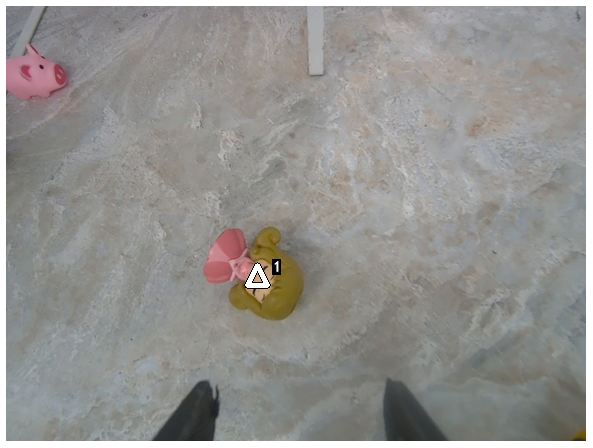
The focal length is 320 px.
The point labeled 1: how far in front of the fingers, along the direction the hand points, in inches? About 3.2 inches
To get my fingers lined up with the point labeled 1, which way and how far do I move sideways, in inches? Left 0.8 inches
